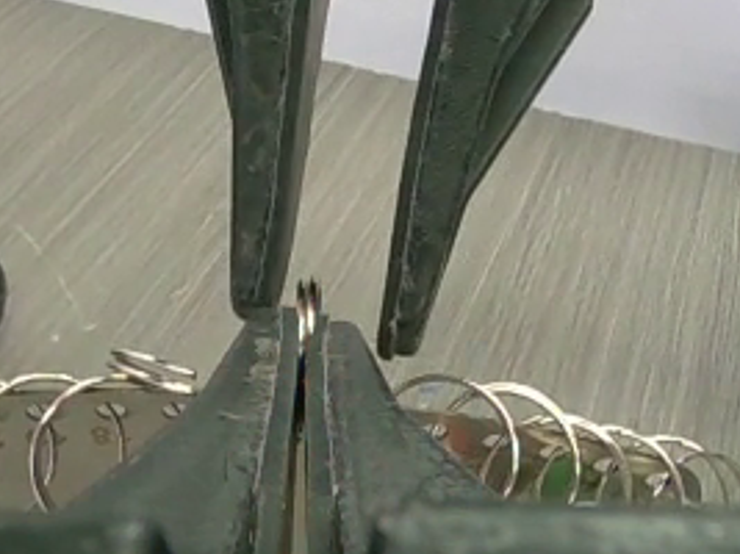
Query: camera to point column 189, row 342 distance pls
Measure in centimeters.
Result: 52.4 centimeters
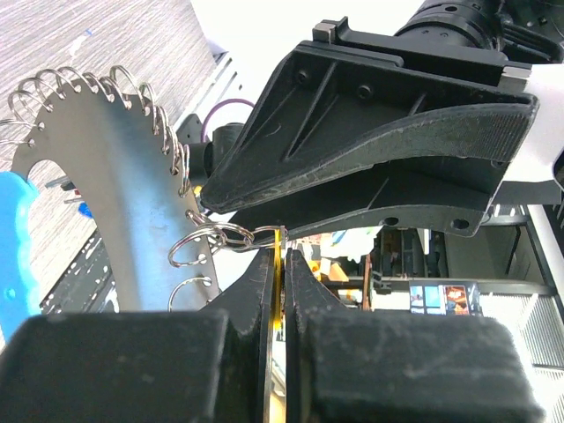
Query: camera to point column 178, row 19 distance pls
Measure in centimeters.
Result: 54.8 centimeters
